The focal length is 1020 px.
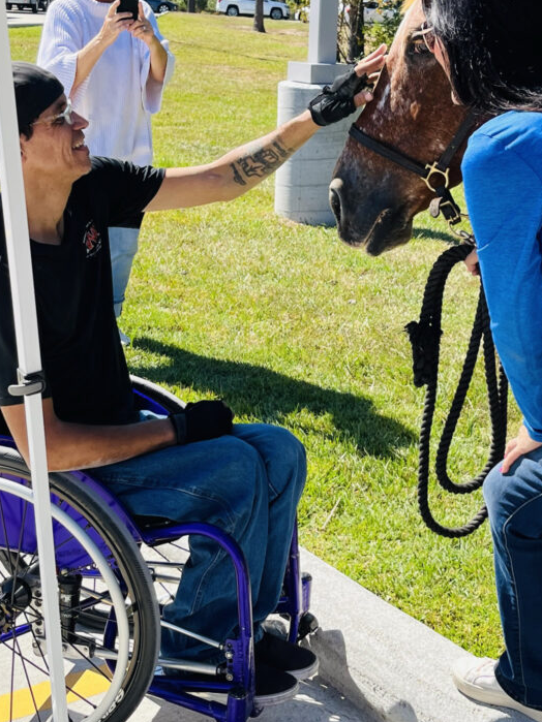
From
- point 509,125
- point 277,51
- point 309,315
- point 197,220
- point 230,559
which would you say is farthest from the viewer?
point 277,51

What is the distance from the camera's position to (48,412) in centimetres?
245

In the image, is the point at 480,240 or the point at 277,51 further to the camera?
the point at 277,51

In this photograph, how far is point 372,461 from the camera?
432cm

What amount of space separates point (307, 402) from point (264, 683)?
239 cm

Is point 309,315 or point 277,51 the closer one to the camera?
point 309,315

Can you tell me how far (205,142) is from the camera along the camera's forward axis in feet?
42.3

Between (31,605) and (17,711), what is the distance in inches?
18.3

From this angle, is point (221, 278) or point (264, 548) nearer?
point (264, 548)

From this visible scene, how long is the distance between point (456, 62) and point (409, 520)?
2243mm

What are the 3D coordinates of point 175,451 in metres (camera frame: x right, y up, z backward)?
(-0.24, -0.23, -2.62)

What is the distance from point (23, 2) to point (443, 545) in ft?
155

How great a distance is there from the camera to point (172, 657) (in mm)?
2683

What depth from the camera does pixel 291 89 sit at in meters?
8.14

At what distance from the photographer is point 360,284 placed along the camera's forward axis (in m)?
6.90

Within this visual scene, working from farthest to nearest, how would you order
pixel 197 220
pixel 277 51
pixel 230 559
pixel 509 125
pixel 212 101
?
pixel 277 51
pixel 212 101
pixel 197 220
pixel 230 559
pixel 509 125

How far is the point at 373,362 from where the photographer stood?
18.1 ft

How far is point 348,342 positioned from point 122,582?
135 inches

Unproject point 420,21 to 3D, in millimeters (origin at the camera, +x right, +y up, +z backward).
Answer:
(391, 890, -2606)

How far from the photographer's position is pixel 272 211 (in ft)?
29.4

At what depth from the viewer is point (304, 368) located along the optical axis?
5409mm

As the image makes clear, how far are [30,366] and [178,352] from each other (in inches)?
133

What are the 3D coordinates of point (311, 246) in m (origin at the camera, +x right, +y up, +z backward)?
(0.31, 0.88, -7.80)
